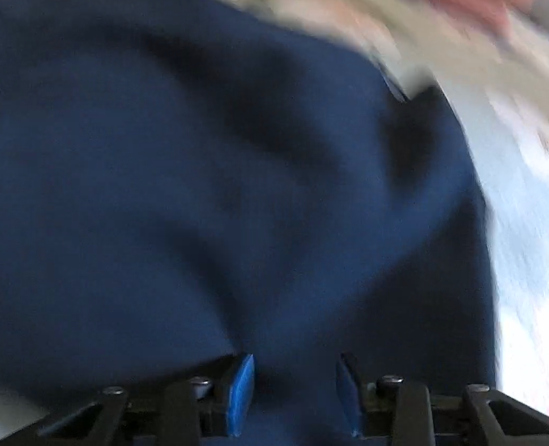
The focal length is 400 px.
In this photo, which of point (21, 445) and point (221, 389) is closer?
point (21, 445)

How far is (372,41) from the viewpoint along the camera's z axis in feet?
1.553

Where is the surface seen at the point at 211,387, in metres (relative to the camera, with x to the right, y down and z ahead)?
(-0.016, 0.040, 0.090)

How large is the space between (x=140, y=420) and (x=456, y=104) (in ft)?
1.551

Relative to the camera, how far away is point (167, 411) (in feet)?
0.238

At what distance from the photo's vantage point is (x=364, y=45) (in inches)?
18.00

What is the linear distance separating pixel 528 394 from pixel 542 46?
107.2 cm

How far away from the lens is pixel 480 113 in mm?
435

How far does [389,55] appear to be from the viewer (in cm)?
45.9

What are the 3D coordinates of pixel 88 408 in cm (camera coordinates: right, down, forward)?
(-4.3, 4.0, 7.5)

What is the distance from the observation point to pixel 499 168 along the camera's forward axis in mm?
370

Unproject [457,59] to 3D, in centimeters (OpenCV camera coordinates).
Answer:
(27.6, -26.1, 52.7)

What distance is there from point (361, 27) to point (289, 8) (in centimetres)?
10.2

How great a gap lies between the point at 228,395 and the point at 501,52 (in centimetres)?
82.2

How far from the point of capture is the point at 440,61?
1.637 ft

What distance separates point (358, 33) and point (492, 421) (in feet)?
1.677

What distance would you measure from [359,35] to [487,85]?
0.208 meters

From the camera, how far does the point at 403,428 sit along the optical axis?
66 mm

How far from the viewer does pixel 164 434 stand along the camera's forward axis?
0.064 meters
